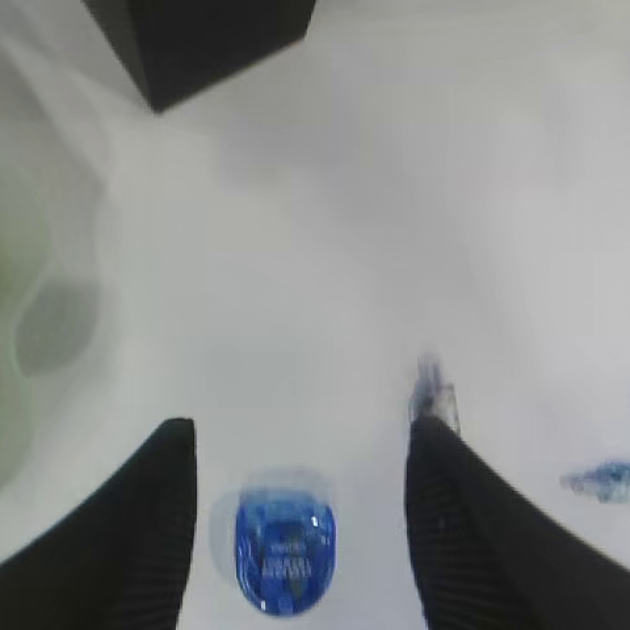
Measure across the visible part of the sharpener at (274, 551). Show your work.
True size ≈ 3.7 cm
Endpoints: (234, 551), (335, 551)
Size in pixels = 335 - 234 = 101 px
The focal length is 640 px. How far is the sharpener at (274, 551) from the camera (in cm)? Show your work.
Distance = focal length × true size / size in pixels = 640 × 3.7 / 101 = 23.4 cm
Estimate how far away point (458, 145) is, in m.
0.26
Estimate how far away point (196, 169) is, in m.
0.25
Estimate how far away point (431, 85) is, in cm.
26.5
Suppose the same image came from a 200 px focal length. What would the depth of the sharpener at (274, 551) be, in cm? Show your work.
Distance = focal length × true size / size in pixels = 200 × 3.7 / 101 = 7.3 cm
